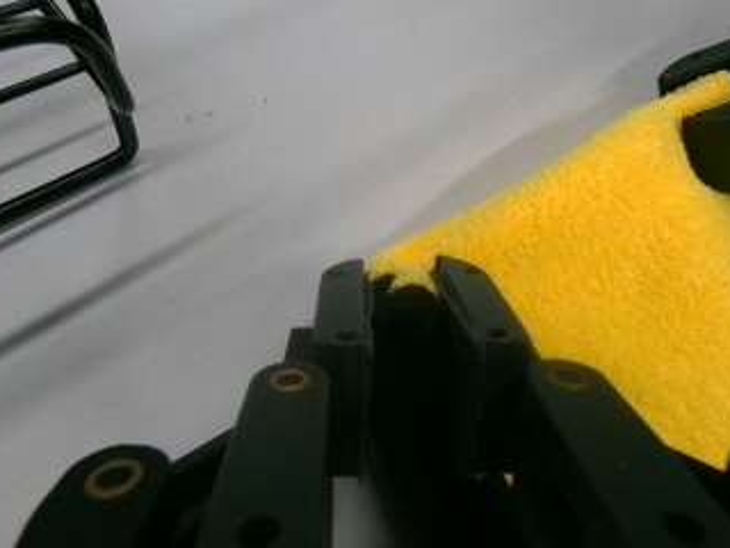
Which has more distance from the camera: the spot at (443,65) or the spot at (46,126)?
The spot at (443,65)
Tell me the distance from the camera to the cloth @ (653,284). If something is missing from the image, reply "unknown".
~10.3 centimetres
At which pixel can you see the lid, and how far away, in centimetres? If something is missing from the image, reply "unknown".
unknown
In this picture, how far from the camera is the spot at (226,83)?
~13.6 centimetres
